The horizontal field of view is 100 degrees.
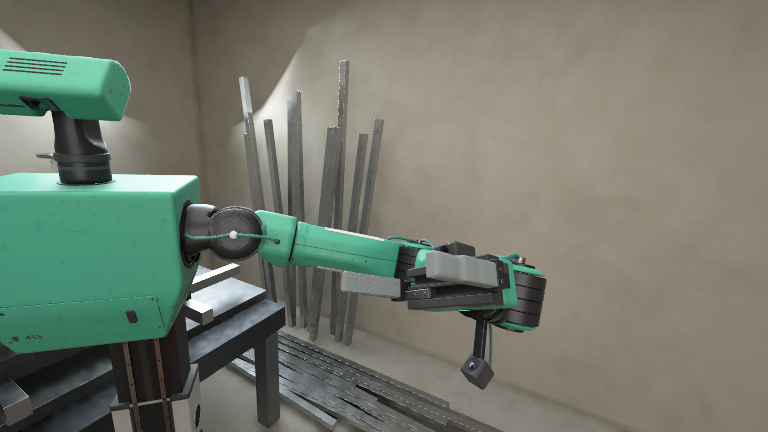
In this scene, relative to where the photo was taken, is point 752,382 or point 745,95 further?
point 752,382

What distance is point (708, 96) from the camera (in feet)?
5.071

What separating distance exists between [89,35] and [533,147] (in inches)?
129.02

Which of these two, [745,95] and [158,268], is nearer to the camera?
[158,268]

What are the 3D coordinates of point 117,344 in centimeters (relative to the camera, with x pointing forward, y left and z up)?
(79.6, 65.4, -31.5)

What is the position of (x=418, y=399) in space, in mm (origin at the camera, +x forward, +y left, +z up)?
(2058, -219, -1163)

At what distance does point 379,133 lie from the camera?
83.64 inches

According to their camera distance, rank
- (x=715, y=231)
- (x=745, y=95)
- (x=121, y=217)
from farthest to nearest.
(x=715, y=231)
(x=745, y=95)
(x=121, y=217)

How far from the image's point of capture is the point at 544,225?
1.989m

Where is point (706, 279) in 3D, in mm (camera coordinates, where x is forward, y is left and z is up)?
(1683, -1672, -329)

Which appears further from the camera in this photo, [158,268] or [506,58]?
[506,58]

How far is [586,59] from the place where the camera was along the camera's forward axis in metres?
1.733

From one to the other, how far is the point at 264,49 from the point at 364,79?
3.339ft

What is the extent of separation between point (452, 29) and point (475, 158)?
2.643 ft

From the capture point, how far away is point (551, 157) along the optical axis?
1.899 meters

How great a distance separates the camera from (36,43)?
7.223 feet

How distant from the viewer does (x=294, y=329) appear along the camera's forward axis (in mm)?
2796

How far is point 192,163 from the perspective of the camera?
3292 mm

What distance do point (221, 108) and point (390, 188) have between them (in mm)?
1915

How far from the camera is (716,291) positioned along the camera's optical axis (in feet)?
5.492

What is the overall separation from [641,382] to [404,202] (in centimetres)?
180.9

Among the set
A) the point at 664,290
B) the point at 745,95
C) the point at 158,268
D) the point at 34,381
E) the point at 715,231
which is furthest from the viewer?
the point at 664,290

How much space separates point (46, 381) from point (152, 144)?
92.61 inches
